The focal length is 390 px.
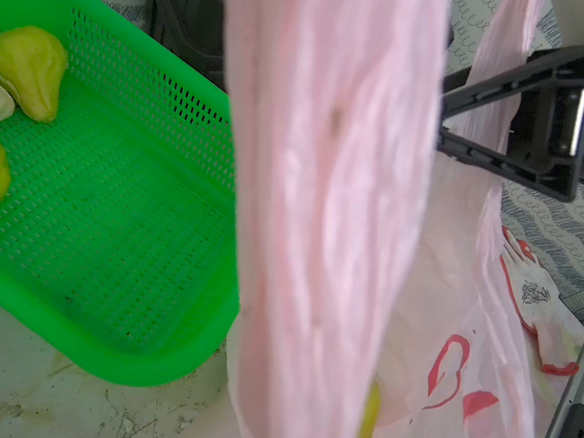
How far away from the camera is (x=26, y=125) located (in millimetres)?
395

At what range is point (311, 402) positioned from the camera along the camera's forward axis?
6.9cm

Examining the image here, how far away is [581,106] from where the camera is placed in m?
0.171

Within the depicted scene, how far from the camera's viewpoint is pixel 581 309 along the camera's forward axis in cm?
68.7

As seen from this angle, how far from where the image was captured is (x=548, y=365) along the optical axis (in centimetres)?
53.3

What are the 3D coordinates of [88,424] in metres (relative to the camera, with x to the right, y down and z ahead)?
(-0.156, 0.147, 0.304)

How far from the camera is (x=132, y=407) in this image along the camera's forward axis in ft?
1.054

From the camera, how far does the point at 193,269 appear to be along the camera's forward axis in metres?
0.399

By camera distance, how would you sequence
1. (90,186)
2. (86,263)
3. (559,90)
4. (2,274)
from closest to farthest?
1. (559,90)
2. (2,274)
3. (86,263)
4. (90,186)

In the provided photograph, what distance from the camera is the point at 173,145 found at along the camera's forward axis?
0.442 meters

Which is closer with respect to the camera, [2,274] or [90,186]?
[2,274]

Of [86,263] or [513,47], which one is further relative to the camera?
[86,263]

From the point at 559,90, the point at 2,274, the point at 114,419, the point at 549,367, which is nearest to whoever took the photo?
the point at 559,90

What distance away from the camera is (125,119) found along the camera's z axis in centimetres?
44.2

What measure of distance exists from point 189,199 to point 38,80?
0.599 feet

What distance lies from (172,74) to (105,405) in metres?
0.291

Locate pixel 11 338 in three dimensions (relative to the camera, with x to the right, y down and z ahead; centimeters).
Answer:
(-22.1, 8.8, 31.0)

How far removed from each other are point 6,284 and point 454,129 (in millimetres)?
273

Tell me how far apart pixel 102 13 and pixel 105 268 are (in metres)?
0.243

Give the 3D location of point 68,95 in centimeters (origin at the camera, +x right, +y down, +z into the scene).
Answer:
(-25.0, -13.0, 43.3)

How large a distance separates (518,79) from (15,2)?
0.453 m

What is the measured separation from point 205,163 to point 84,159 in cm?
12.3

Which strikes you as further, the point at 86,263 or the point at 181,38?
the point at 181,38
